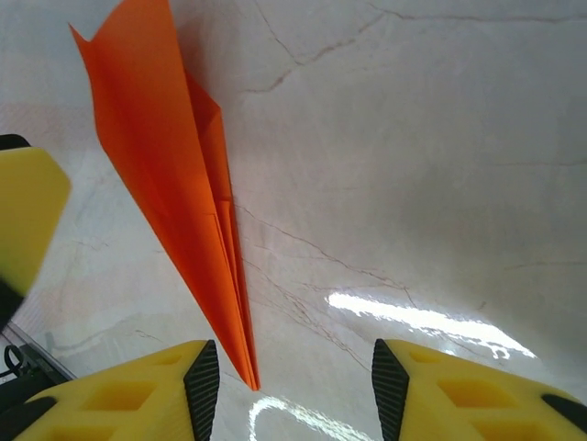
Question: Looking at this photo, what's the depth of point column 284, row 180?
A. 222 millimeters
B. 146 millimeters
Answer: B. 146 millimeters

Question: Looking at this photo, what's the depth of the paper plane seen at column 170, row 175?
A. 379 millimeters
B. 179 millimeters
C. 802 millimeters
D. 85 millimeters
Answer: B. 179 millimeters

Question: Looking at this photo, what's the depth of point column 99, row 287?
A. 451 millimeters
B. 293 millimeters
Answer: B. 293 millimeters

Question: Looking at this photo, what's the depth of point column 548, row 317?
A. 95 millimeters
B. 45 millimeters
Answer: A. 95 millimeters

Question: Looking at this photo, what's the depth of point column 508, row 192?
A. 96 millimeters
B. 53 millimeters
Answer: A. 96 millimeters

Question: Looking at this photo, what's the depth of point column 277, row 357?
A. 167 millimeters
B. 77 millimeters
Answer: A. 167 millimeters

